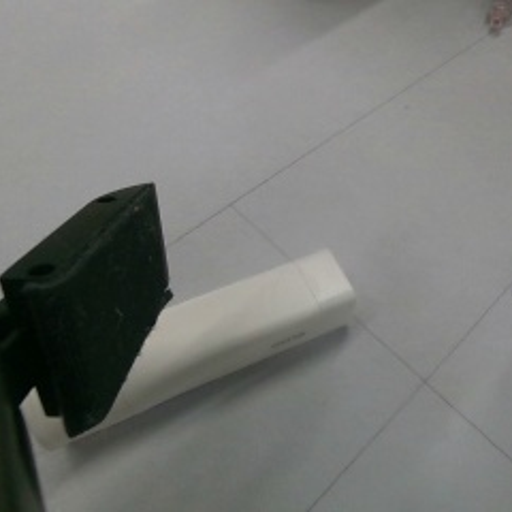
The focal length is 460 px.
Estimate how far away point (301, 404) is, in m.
0.134
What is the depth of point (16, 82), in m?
0.205
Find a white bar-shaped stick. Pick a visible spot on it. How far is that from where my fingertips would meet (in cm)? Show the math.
Where the fingertips would meet: pixel (334, 236), depth: about 10.8 cm
White bar-shaped stick: pixel (235, 329), depth: about 12.5 cm
Ahead = object depth - fingertip depth = 12.5 - 10.8 = 1.7 cm
Right of the fingertips: about -2.6 cm
Down from the fingertips: about 2.4 cm
Total distance = sqrt(ahead^2 + right^2 + down^2) = sqrt(1.7^2 + (-2.6)^2 + 2.4^2) = 3.9 cm
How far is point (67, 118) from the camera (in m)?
0.194
